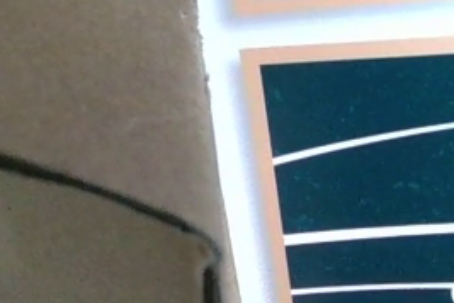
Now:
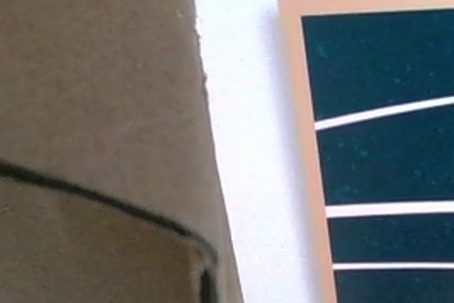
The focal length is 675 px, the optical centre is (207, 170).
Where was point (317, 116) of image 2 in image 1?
[274, 153]
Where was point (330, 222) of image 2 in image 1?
[288, 249]
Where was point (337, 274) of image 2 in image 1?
[295, 300]
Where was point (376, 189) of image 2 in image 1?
[328, 218]
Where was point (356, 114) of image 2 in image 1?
[308, 151]
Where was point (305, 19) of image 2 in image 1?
[263, 68]
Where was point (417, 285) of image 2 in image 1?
out of view
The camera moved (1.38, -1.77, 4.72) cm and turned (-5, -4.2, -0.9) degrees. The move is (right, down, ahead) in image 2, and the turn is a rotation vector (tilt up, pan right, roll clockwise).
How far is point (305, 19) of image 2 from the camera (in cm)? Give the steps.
Match in image 1: (263, 68)
Lens distortion: small
Without the rotation = (263, 68) rotated by (5, 4.2, 0.9) degrees = (317, 7)
Shift in x = 317 - 305 = 12 px
Pixels from centre = 317 - 207 = 110 px
Depth = (focal length · move right - pixels from centre · move ahead) / shift = (675 · 1.38 - 110 · 4.72) / 12 = (931.5 - 519.2) / 12 = 412.3 / 12 = 34.4 cm
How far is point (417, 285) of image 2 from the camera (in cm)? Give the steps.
Match in image 1: out of view, so can't triangulate
Depth by eye ≈ 46.5 cm
